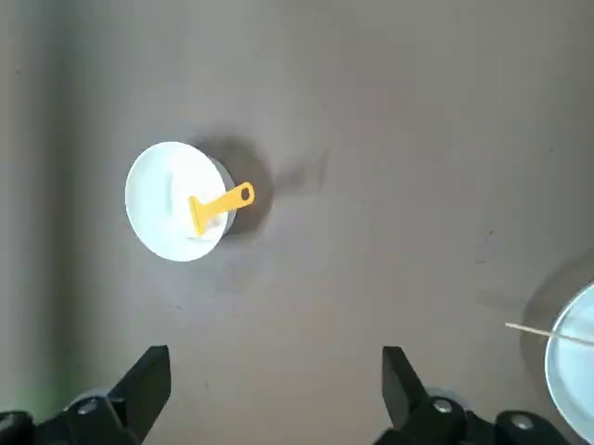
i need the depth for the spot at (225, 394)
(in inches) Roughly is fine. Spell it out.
seventeen inches
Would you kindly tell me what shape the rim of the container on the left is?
Its rim is round.
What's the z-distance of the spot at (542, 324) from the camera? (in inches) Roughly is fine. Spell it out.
twelve inches
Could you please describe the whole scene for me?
The camera looks down on a plain greyish surface, with dark gripper fingers showing along the bottom edge. Toward the left is a white container with a yellow-orange handled tool resting in it. At the right edge, another pale container is partly in view with a thin, light-coloured stick poking out over its rim.
